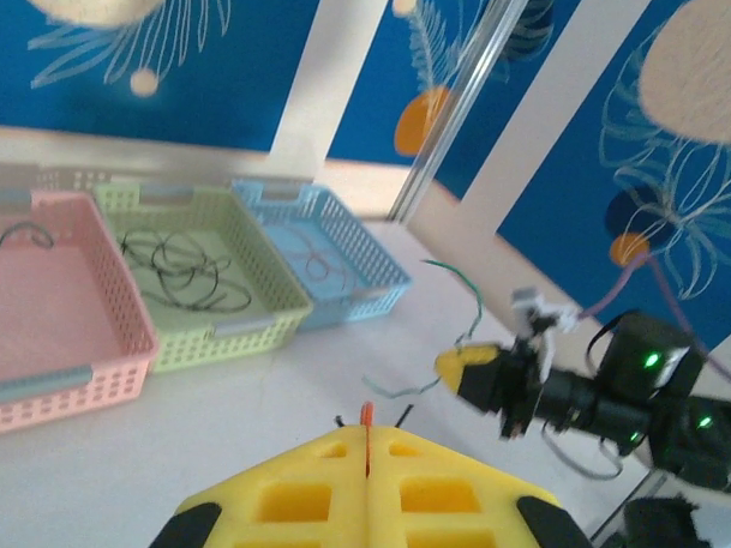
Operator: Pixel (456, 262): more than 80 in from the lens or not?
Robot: nope
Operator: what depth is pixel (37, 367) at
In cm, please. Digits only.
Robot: 48.6
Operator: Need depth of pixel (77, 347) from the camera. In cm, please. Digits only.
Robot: 52.3
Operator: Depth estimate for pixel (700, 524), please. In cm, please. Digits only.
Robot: 48.3
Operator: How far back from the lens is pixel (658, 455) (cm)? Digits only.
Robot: 42.3
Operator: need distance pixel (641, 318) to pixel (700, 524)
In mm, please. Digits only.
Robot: 239
